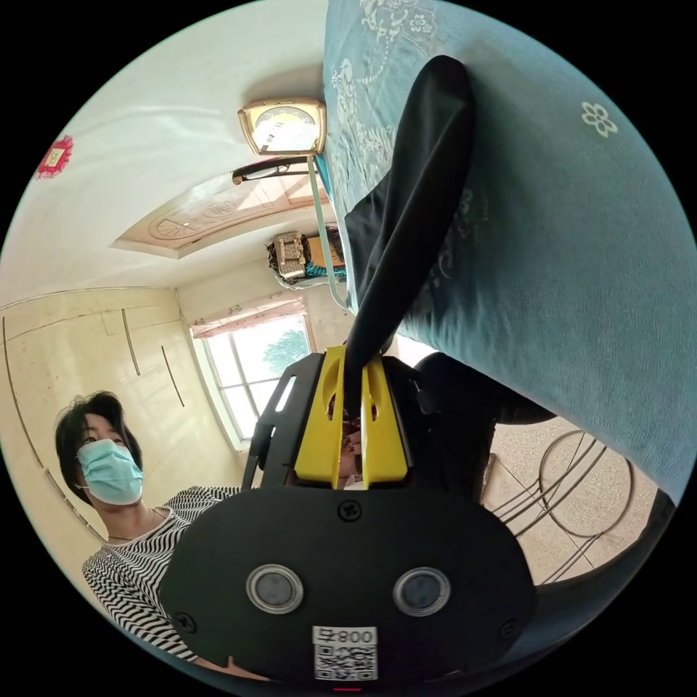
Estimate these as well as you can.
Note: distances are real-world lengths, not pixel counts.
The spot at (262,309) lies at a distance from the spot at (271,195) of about 2.1 metres.
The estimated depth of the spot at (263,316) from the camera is 3.4 metres.
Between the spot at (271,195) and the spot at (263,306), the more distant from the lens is the spot at (263,306).
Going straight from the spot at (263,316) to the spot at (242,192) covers 2.3 metres.
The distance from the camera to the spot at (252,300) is 3.3 metres.
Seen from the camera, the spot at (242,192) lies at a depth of 1.3 metres.
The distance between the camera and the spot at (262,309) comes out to 3.3 metres.
